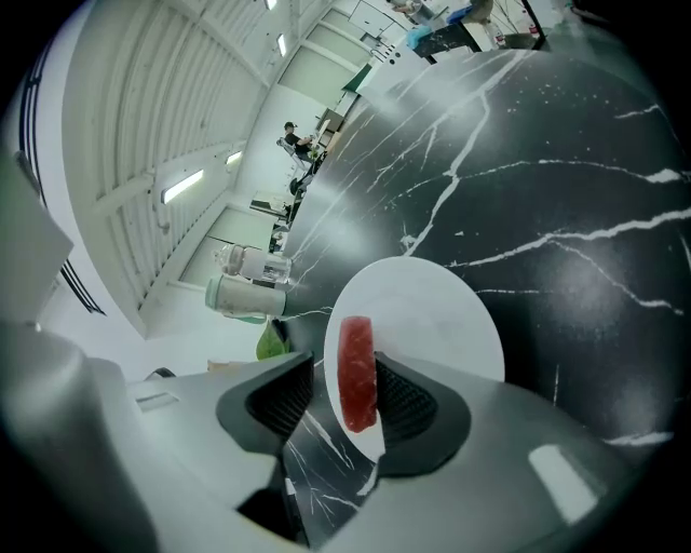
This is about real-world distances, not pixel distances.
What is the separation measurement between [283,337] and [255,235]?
5.337 metres

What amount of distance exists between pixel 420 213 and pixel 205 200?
5562mm

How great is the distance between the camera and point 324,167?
1.302 feet

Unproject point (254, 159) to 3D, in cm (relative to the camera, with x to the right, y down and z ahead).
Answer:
(-308.4, -401.2, 459.1)

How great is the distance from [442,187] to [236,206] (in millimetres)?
6522

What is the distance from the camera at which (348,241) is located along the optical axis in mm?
201

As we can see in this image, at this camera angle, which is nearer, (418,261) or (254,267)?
(418,261)

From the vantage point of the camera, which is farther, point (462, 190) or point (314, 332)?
point (314, 332)

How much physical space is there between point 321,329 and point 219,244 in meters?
4.987

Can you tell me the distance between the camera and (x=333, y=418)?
5.67 inches

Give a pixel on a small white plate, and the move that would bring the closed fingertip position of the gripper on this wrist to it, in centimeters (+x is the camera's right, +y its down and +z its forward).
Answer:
[436,307], offset (5.9, -3.4, -2.4)

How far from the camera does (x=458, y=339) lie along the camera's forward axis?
68mm

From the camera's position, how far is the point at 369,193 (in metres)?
0.184

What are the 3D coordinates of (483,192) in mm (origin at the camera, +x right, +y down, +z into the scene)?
(86, -50, 75)

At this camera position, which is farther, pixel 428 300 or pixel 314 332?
pixel 314 332

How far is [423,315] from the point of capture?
8.8cm

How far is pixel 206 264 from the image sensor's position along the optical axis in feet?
10.644

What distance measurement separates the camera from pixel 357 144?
24.9 centimetres
